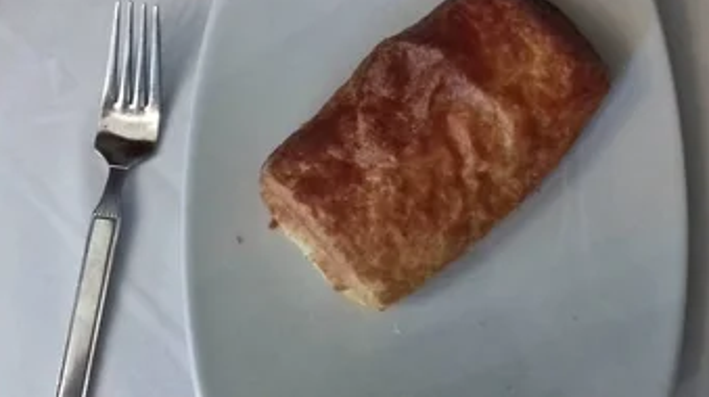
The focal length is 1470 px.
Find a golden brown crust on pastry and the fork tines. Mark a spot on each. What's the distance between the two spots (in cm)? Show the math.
Golden brown crust on pastry: pixel (433, 138), depth ≈ 49.9 cm
Fork tines: pixel (132, 63), depth ≈ 53.9 cm
Offset in the image plane ≈ 11.4 cm
Depth offset = 53.9 - 49.9 = 4.0 cm
Total distance = √(offset in the image plane² + depth offset²) = √(11.4² + 4.0²) = 12.1 cm
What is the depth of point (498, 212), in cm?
50.5
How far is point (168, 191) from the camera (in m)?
0.53
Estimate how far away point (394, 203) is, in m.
0.49
